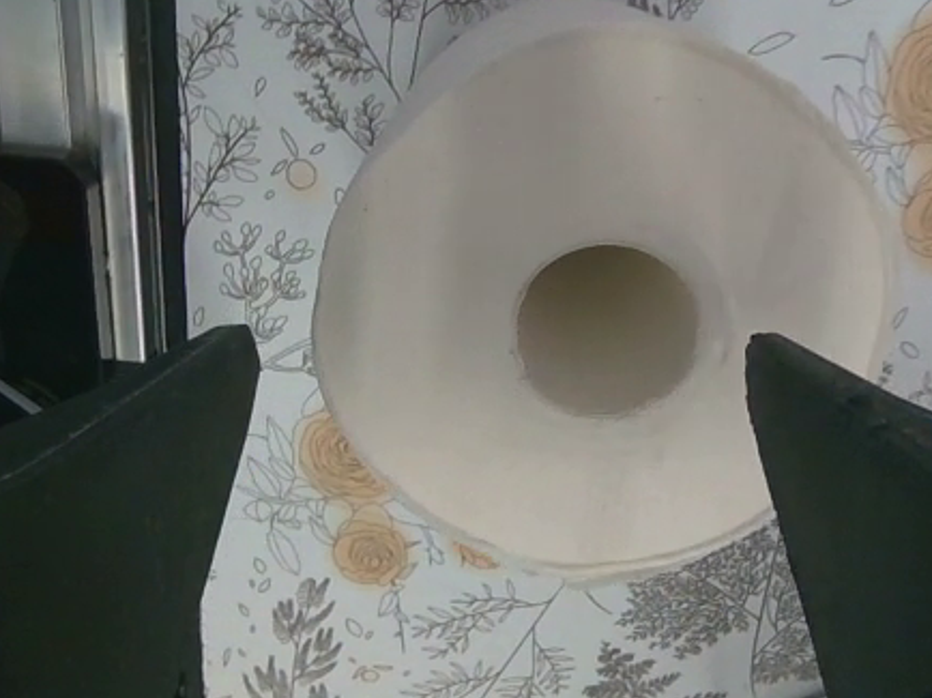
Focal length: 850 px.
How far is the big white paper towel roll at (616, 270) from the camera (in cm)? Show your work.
Physical size: about 10.6 cm
Opposite edges: (451, 528), (750, 62)
Size in the image = sqrt((750 - 451)^2 + (528 - 62)^2) = 554 px
Depth = focal length * physical size / size in the image = 850 * 10.6 / 554 = 16.3 cm
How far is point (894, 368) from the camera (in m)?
0.273
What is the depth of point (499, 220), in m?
0.149
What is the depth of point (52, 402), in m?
0.268
